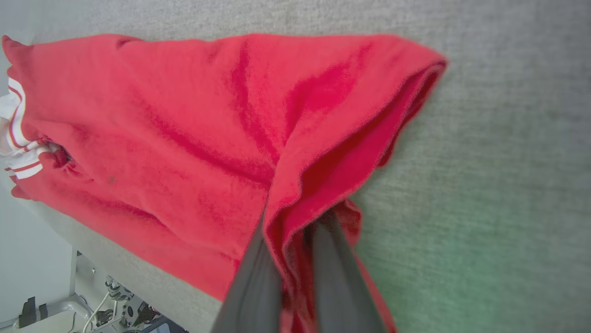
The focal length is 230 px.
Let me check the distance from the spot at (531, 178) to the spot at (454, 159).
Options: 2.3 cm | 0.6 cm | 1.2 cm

2.3 cm

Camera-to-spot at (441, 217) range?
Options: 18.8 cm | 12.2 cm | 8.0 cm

8.0 cm

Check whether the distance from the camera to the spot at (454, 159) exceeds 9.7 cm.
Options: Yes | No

No

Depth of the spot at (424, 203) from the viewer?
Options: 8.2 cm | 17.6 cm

8.2 cm

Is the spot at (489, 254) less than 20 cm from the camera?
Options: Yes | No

Yes

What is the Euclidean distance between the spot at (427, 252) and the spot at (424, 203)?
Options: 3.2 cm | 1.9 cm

1.9 cm

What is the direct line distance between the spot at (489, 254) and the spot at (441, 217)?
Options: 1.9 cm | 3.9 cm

1.9 cm

